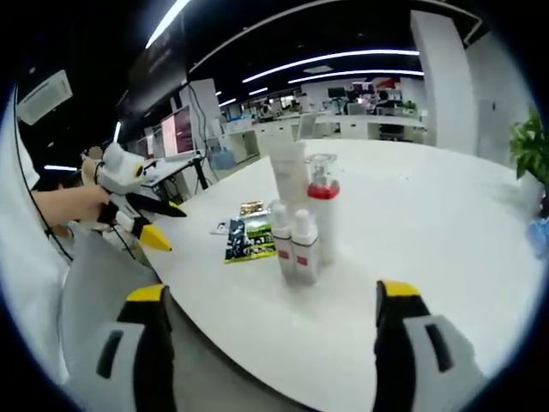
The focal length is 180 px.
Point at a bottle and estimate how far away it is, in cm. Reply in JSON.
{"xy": [305, 244], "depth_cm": 20.4}
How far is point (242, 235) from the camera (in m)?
0.38
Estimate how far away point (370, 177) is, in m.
0.50
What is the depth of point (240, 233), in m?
0.39
